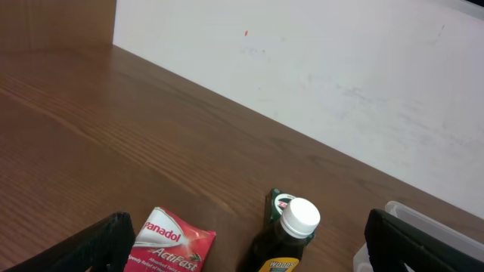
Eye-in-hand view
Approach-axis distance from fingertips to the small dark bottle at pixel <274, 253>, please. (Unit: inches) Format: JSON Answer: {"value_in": 3.1}
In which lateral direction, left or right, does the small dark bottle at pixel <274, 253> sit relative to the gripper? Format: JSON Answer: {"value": "right"}
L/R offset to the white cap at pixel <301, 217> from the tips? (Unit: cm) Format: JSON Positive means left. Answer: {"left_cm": -4.8}
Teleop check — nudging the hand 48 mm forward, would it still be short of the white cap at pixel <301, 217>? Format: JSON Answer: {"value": true}
